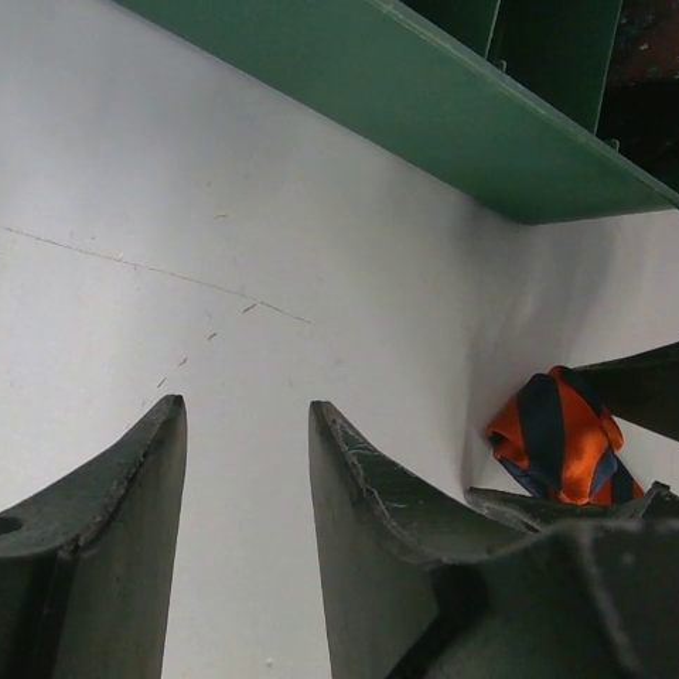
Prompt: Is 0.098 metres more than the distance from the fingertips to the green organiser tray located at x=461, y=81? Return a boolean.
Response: False

